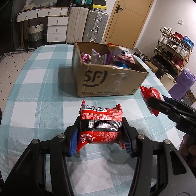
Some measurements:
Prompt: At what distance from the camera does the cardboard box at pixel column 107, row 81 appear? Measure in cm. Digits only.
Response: 26.0

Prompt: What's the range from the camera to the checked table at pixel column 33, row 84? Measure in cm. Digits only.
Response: 27.9

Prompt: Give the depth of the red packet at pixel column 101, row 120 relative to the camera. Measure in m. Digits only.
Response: 0.097

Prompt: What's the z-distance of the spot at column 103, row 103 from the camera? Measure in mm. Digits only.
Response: 307

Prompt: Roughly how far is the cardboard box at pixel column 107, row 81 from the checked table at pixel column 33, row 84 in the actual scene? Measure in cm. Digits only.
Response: 26.6

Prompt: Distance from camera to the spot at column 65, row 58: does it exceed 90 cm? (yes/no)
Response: No.

